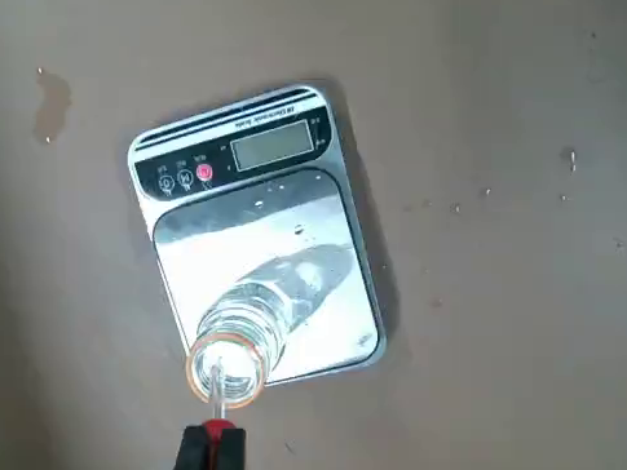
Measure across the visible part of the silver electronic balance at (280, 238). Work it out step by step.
Actual span ~ 14.1 cm
Edges: (162, 273), (356, 216)
Span in the image = sqrt((356 - 162)**2 + (273 - 216)**2) = 202 px
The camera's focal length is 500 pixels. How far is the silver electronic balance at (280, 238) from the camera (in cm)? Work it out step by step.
Distance from the camera = focal length * actual span / span in the image = 500 * 14.1 / 202 = 34.9 cm
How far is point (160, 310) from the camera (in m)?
0.401
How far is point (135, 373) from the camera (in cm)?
41.7
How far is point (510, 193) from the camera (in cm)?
34.5
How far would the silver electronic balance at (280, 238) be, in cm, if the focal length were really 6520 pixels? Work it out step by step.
Distance from the camera = focal length * actual span / span in the image = 6520 * 14.1 / 202 = 455.1 cm
